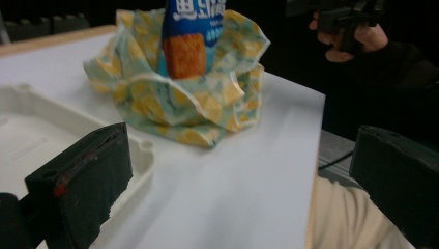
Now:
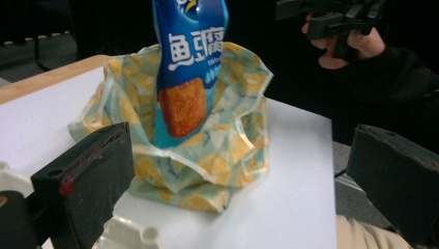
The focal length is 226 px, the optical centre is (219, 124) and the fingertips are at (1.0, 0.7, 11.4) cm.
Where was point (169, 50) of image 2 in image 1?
[175, 1]
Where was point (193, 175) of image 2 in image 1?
[188, 113]
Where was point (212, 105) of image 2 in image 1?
[212, 64]
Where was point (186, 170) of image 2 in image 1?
[183, 107]
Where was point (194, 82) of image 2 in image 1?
[195, 36]
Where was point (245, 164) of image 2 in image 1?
[237, 114]
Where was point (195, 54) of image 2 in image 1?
[197, 10]
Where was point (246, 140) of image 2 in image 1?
[238, 88]
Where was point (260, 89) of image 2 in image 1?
[257, 54]
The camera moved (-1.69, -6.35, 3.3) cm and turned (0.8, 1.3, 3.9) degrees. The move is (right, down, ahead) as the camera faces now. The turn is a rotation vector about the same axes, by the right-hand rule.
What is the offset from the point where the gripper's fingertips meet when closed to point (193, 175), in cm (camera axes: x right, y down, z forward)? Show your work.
Same point in image 1: (188, 113)
Lens distortion: small
With the camera's turn undone = (188, 113) rotated by (-0.8, -1.3, -3.9) degrees = (182, 118)
Disparity in y = 118 - 175 = -57 px
Pixels from centre = 118 - 124 = -6 px
Depth = (focal length × move down - pixels from centre × move ahead) / disparity = (226 × (-6.35) - (-6) × 3.3) / (-57) = (-1435.1 - (-19.8)) / (-57) = -1415.3 / (-57) = 24.8 cm
Right of the camera = (x - centre x) × depth / focal length = (193 - 219) × 24.8 / 226 = -2.9 cm
Down from the camera = (y - centre y) × depth / focal length = (175 - 124) × 24.8 / 226 = 5.6 cm
From the fingertips = (right, down, depth) - fingertips = (-2.9, 5.6, 24.8) - (1.0, 0.7, 11.4) = (-3.9, 4.9, 13.4) cm
If I closed now, would that point be between the fingertips? no
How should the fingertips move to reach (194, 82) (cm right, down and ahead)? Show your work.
Same point in image 1: (195, 36)
Lens distortion: small
With the camera's turn undone = (195, 36) rotated by (-0.8, -1.3, -3.9) degrees = (184, 41)
Disparity in y = 41 - 82 = -41 px
Pixels from centre = 41 - 124 = -83 px
Depth = (focal length × move down - pixels from centre × move ahead) / disparity = (226 × (-6.35) - (-83) × 3.3) / (-41) = (-1435.1 - (-273.9)) / (-41) = -1161.2 / (-41) = 28.3 cm
Right of the camera = (x - centre x) × depth / focal length = (194 - 219) × 28.3 / 226 = -3.1 cm
Down from the camera = (y - centre y) × depth / focal length = (82 - 124) × 28.3 / 226 = -5.3 cm
From the fingertips = (right, down, depth) - fingertips = (-3.1, -5.3, 28.3) - (1.0, 0.7, 11.4) = (-4.1, -6.0, 16.9) cm
If I closed now, would that point be between the fingertips? no
